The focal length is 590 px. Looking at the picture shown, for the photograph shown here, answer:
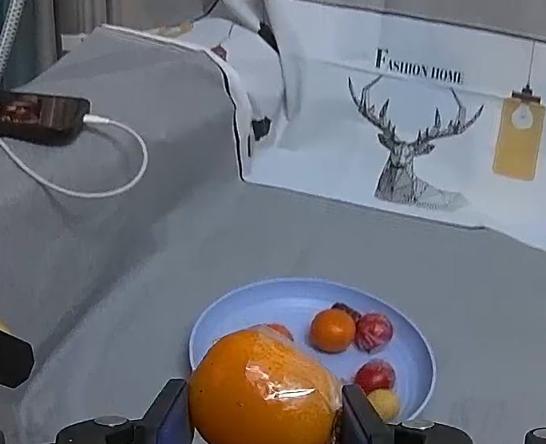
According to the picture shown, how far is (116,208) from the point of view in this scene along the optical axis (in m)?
0.537

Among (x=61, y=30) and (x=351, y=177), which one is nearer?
(x=351, y=177)

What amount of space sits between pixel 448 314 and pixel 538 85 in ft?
1.284

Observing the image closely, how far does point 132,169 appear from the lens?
54.3 centimetres

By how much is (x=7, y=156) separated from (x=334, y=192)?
44.1cm

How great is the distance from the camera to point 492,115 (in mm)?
785

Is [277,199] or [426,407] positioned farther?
[277,199]

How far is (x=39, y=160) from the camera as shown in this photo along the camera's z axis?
472 mm

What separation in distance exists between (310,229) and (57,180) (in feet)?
1.049

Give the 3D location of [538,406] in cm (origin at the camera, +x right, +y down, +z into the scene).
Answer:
(22.7, 15.4, 45.7)

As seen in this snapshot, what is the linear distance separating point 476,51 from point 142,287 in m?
0.555

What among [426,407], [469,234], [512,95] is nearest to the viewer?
[426,407]

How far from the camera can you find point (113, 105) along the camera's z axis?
568 millimetres

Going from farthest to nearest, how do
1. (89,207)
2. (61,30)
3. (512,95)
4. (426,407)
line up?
(61,30) → (512,95) → (89,207) → (426,407)

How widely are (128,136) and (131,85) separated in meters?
0.085

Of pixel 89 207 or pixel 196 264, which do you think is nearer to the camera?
pixel 89 207

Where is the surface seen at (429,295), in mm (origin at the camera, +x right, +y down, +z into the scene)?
(161, 74, 594)

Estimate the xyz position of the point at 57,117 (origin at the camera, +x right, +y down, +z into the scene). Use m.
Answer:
(-0.189, -0.094, 0.500)

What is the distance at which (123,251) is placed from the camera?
559mm

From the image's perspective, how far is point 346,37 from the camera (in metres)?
0.827

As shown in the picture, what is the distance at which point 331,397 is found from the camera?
129 millimetres

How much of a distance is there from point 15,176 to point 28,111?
84 millimetres

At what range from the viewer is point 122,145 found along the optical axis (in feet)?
1.769
